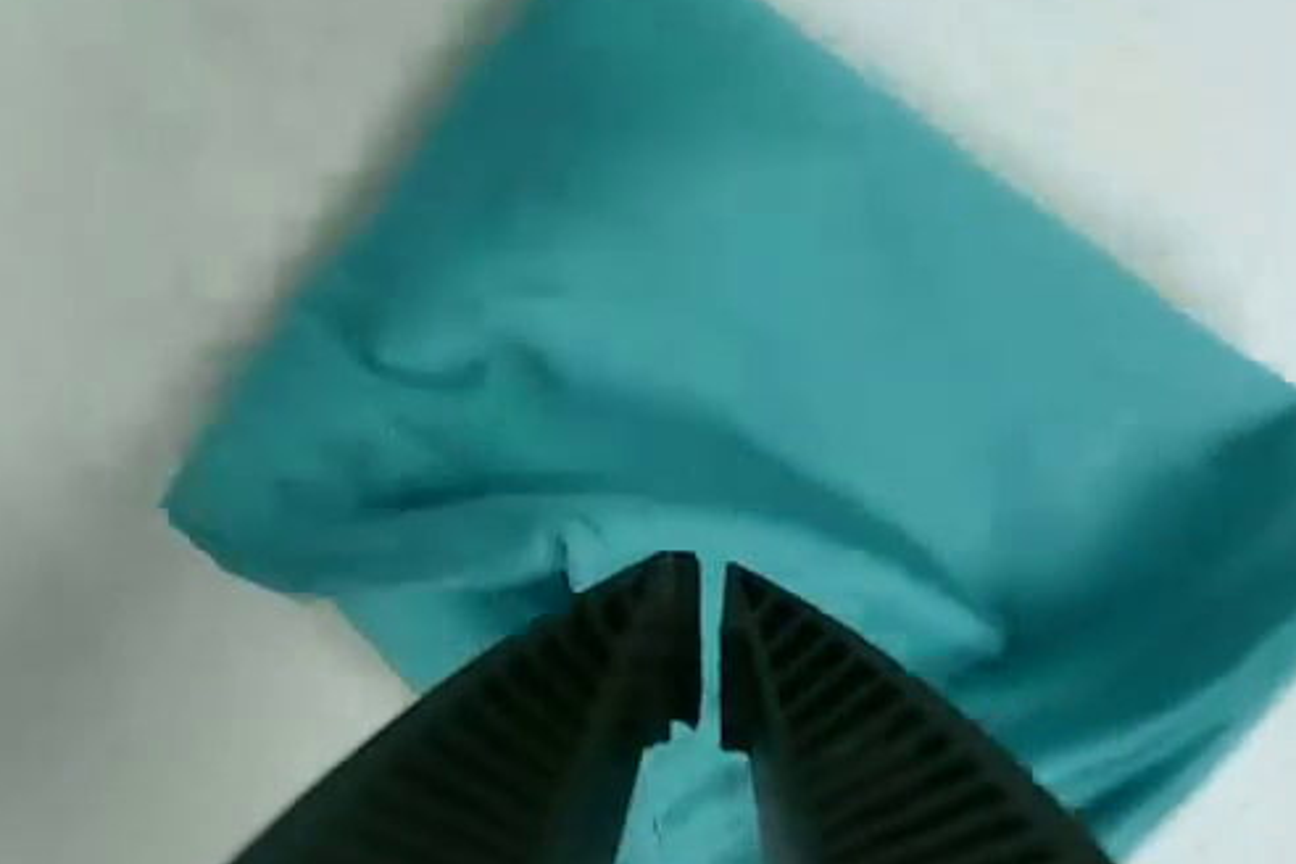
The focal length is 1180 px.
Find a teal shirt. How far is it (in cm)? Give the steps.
Position in the image: (765, 375)
Edges: (383, 190), (1182, 798)
Size in pixels = sqrt((1182 - 383)^2 + (798 - 190)^2) = 1004 px
True size: about 17.8 cm
Depth = focal length * true size / size in pixels = 1180 * 17.8 / 1004 = 20.9 cm
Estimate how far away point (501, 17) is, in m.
0.205
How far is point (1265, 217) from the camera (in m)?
0.218
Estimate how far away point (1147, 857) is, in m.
0.225
